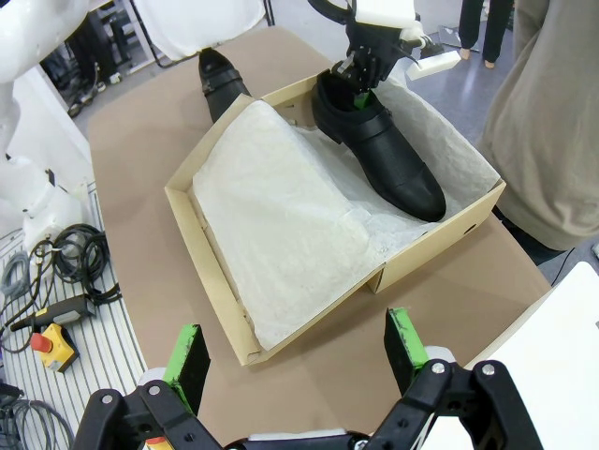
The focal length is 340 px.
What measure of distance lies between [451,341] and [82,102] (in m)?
2.957

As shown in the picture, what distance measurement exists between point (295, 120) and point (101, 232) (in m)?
0.533

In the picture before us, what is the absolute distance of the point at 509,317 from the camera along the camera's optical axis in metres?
0.420

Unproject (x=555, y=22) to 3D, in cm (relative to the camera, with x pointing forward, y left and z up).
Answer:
(33.4, -39.0, 32.0)

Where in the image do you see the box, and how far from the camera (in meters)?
(201, 258), 0.488 meters

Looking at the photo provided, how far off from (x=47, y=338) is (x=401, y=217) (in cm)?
71.6

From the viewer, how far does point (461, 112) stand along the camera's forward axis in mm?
1842

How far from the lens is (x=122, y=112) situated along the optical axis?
2.427ft

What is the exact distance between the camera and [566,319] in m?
0.284

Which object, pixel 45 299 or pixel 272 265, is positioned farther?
pixel 45 299

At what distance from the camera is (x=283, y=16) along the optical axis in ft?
8.321

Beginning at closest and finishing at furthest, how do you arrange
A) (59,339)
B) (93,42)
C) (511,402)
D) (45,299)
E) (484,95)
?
1. (511,402)
2. (59,339)
3. (45,299)
4. (484,95)
5. (93,42)

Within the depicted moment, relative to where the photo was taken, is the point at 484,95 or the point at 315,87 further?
the point at 484,95

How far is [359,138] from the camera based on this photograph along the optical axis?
44.5cm

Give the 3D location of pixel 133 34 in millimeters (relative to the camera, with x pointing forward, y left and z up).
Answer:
(2577, 1597, 1893)

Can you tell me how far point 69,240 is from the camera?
2.187 feet

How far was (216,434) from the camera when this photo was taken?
1.293 feet

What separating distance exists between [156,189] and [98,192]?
0.497 ft
